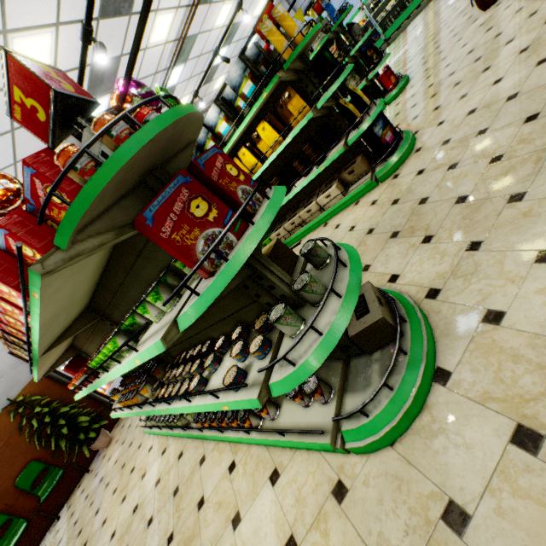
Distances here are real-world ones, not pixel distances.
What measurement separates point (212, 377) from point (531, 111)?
11.5ft

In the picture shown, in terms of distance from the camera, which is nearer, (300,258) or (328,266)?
(328,266)

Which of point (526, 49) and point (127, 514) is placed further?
point (127, 514)

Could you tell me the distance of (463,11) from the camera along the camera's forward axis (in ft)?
20.3

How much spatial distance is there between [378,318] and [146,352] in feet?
4.44

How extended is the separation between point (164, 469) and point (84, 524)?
2399 millimetres

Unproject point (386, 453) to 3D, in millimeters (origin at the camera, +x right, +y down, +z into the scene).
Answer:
(629, 1004, 1520)

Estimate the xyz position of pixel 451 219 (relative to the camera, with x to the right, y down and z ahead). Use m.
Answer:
(1.49, -0.45, 2.28)

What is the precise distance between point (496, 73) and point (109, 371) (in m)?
5.20

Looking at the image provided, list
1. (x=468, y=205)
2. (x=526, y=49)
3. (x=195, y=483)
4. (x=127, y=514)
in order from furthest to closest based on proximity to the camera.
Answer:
1. (x=127, y=514)
2. (x=526, y=49)
3. (x=195, y=483)
4. (x=468, y=205)

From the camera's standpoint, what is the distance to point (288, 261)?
86.7 inches

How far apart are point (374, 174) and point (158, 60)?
719cm

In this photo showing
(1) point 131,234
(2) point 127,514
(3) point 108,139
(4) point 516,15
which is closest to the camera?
(3) point 108,139

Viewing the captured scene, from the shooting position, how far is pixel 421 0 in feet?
36.3

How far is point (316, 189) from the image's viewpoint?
4816mm

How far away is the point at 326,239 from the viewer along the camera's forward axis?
1.85m

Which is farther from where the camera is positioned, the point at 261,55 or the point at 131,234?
the point at 261,55

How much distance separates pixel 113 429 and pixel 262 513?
22.3ft

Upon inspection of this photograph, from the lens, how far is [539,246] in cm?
158

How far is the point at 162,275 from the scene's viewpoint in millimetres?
1804

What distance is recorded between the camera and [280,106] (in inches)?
154

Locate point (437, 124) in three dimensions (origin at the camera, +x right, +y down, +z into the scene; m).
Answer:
(2.18, -1.97, 3.62)

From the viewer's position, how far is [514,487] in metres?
1.07
